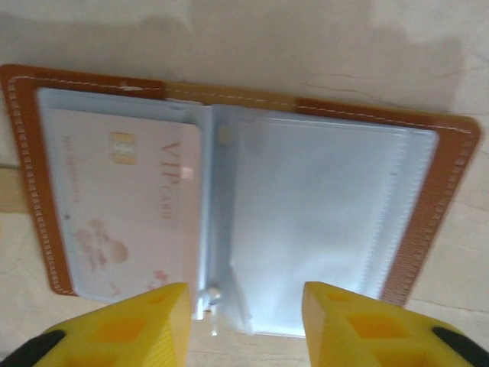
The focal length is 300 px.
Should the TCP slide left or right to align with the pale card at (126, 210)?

left

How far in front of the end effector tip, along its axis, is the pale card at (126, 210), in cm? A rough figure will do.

3

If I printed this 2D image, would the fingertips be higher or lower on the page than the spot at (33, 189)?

lower

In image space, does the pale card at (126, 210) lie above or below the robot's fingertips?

above

